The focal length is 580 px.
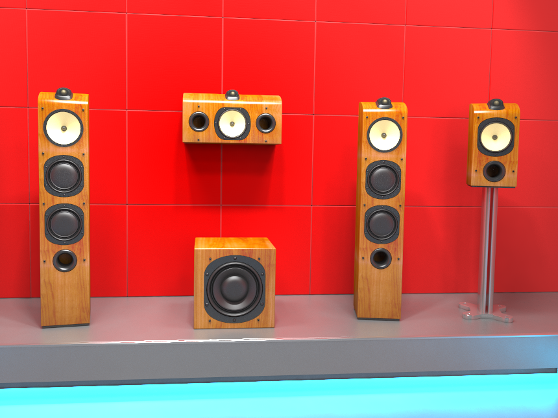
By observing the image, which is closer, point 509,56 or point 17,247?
point 17,247

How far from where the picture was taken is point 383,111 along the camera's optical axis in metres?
2.65

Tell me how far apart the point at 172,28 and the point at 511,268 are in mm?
2334

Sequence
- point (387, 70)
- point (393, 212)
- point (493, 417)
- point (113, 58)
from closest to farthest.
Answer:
point (493, 417) → point (393, 212) → point (113, 58) → point (387, 70)

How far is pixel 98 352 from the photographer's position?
2314 mm

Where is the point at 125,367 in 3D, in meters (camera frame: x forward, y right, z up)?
(2.33, -0.62, -0.64)

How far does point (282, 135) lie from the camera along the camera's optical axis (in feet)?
10.2

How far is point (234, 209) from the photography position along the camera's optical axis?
3.13 meters

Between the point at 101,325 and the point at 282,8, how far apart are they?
6.09ft

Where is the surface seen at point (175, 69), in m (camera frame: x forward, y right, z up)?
(3.02, -0.55, 0.74)

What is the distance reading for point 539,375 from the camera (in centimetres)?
276

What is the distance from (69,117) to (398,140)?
1.47 metres

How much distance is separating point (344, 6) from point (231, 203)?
1232 millimetres

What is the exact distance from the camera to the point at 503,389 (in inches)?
101

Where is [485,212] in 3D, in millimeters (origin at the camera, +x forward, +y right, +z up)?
(2793, 996, -15)

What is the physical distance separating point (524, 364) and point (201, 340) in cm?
142

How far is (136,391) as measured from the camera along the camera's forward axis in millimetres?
2467

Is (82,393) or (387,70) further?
(387,70)

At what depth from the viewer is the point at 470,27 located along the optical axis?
321 centimetres

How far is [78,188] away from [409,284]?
188 centimetres

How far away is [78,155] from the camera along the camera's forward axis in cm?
248

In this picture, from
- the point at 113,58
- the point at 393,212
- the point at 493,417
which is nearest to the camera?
the point at 493,417
